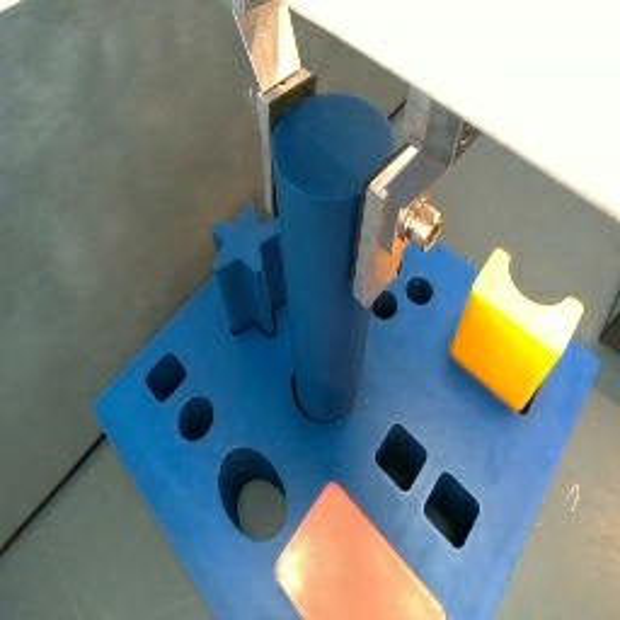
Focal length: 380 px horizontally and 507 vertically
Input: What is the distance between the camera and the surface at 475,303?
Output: Somewhere near 20 centimeters.
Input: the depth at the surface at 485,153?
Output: 39 centimeters.
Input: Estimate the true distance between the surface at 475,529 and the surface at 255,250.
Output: roughly 16 centimeters
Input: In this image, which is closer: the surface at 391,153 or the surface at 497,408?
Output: The surface at 391,153, I think.
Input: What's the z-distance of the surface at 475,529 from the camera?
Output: 19 centimeters from the camera.
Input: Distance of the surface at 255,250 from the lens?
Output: Maybe 22 centimeters.
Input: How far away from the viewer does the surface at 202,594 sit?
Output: Its depth is about 19 centimeters.
